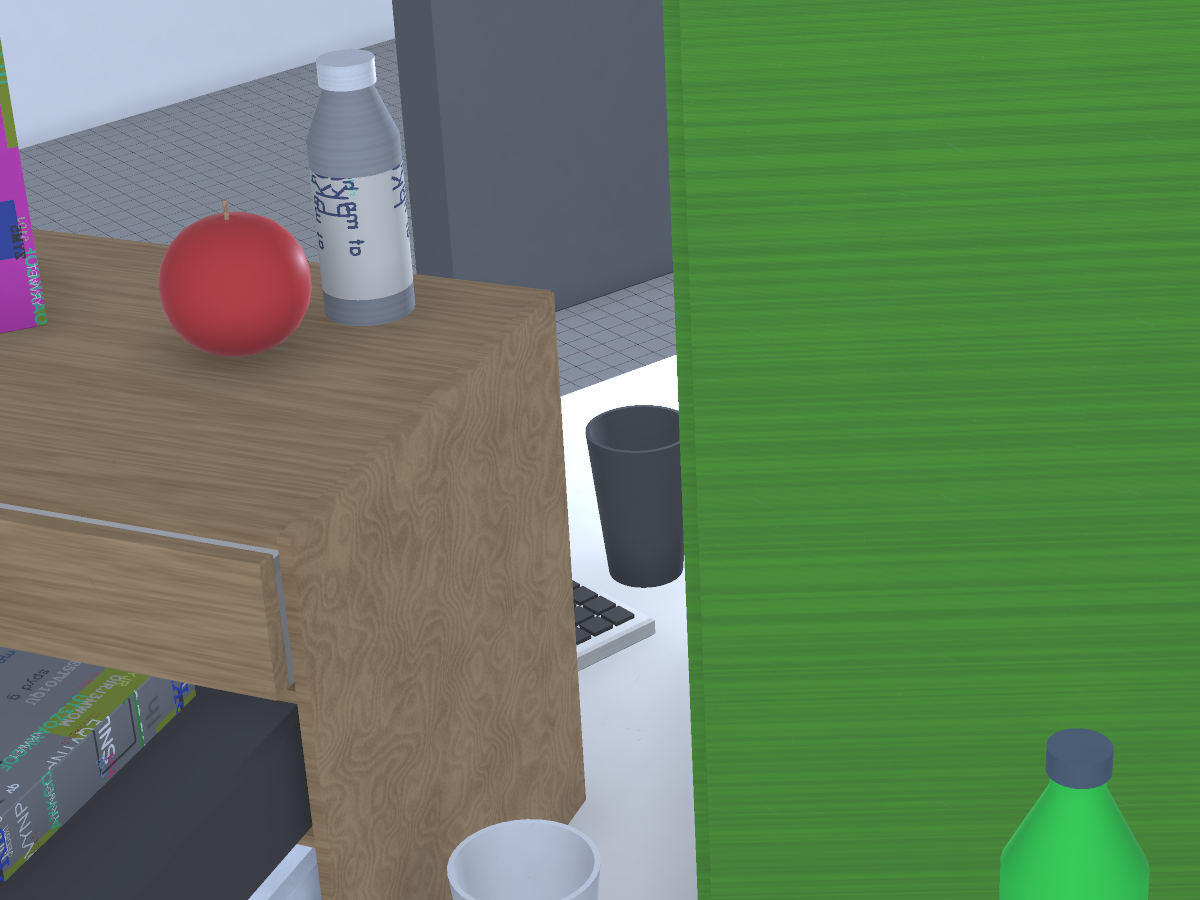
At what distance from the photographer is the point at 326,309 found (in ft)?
4.24

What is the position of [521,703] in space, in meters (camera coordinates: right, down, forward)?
(-0.044, 0.141, 1.341)

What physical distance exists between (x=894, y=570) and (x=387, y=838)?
0.28 metres

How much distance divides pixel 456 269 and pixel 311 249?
0.52m

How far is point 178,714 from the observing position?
1242 millimetres

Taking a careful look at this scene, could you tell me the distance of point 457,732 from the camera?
1.27 m

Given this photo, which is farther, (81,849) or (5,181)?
(5,181)

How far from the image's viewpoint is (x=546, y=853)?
1.25 m

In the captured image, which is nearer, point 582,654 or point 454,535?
point 454,535

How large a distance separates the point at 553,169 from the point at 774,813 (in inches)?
98.66

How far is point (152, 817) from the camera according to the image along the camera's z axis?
3.809 feet

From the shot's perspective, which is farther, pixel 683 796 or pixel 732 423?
pixel 683 796

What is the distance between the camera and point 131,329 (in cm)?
129.2

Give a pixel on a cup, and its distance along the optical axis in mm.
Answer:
(639, 492), 1638 mm

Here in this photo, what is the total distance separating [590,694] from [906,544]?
42.9cm

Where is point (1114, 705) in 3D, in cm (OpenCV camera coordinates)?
(25.9, 12.9, 121.5)

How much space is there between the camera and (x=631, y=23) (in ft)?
12.04

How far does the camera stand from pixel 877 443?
3.782 feet
